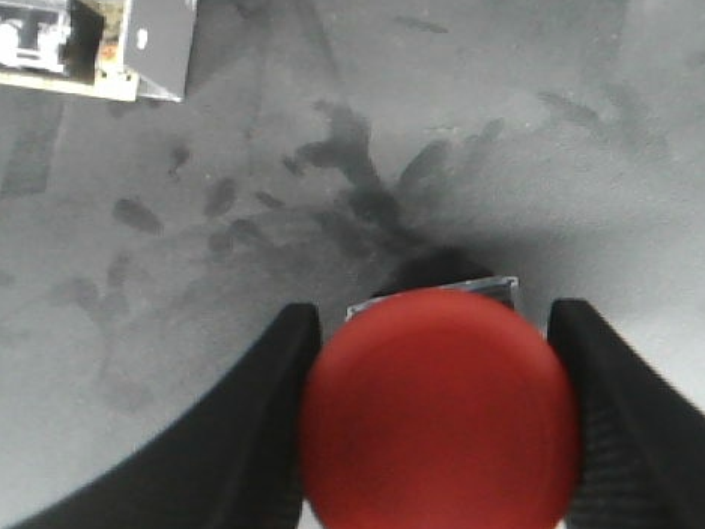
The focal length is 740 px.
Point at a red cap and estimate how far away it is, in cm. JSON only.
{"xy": [442, 445], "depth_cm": 9.6}
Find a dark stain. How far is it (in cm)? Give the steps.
Pixel: (131, 212)
Endpoints: (115, 204), (163, 228)
Size in pixels = sqrt((163 - 115)^2 + (228 - 204)^2) = 54 px
True size ≈ 1.3 cm
Depth = focal length * true size / size in pixels = 740 * 1.3 / 54 = 17.8 cm
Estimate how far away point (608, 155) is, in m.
0.190
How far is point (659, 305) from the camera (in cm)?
18.7
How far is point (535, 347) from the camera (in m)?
0.101
